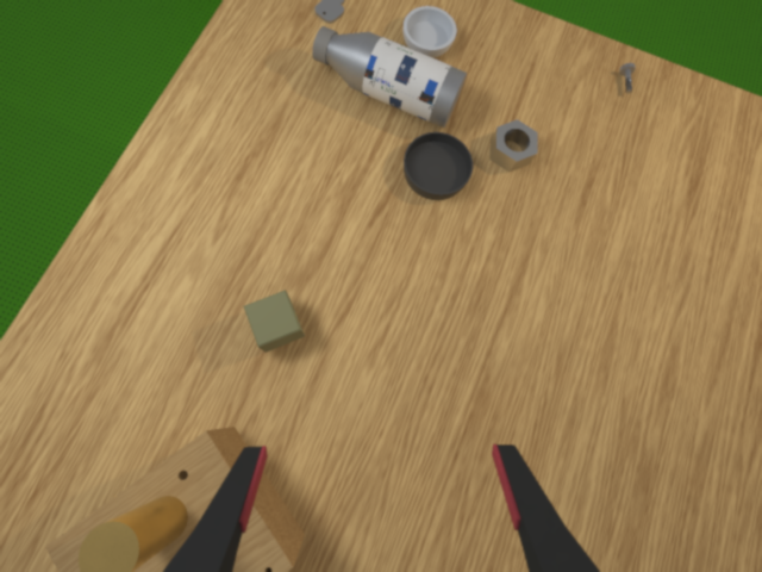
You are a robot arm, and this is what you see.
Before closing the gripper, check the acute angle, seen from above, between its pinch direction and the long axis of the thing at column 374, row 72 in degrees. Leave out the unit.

24

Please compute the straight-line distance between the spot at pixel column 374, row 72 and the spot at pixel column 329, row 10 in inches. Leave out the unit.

4.8

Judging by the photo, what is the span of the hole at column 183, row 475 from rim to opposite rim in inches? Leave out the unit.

0.2

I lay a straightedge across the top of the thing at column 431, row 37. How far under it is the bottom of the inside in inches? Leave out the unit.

0.5

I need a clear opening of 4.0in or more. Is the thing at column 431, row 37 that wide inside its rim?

No

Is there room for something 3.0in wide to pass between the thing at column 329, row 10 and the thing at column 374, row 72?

No

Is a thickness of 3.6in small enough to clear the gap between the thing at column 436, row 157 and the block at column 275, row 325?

Yes

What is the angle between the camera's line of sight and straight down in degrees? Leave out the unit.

16

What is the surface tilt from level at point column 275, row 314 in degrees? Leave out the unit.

0

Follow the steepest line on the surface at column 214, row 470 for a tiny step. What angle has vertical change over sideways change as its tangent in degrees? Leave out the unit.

0

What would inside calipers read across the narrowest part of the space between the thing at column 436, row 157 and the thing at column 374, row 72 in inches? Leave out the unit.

0.2

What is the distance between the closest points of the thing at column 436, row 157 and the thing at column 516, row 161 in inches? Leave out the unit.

0.9

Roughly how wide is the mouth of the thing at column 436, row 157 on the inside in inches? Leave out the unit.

2.4

